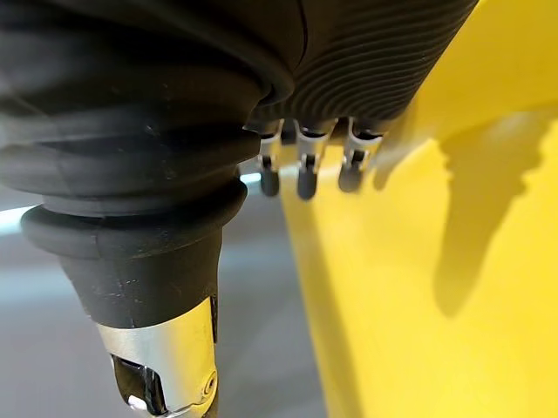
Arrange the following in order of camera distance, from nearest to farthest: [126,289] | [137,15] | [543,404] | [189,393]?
[137,15] → [126,289] → [189,393] → [543,404]

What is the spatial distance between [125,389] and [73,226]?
6.1 cm

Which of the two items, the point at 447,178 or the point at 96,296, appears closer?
the point at 96,296

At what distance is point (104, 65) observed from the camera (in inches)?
1.43

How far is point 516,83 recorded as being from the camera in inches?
4.81

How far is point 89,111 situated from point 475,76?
0.513 ft

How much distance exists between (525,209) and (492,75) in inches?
2.54

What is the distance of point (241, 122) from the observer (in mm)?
62

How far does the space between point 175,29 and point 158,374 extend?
88 mm

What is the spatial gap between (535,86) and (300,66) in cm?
12.9

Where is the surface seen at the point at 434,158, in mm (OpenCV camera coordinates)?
(90, -35, 146)

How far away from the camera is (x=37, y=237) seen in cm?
5.4

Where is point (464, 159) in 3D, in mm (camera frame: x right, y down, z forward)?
(102, -32, 140)

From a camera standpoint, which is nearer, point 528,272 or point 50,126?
point 50,126

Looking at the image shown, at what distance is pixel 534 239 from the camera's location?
0.116m

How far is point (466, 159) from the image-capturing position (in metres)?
0.139

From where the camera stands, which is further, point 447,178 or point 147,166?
point 447,178

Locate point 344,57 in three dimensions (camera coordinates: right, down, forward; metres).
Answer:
(0.018, -0.042, 0.067)

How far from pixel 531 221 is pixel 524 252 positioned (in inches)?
0.56

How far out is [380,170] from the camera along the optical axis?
0.159 m

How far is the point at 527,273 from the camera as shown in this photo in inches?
4.55

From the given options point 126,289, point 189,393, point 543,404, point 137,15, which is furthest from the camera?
point 543,404

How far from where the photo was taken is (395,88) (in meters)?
0.082
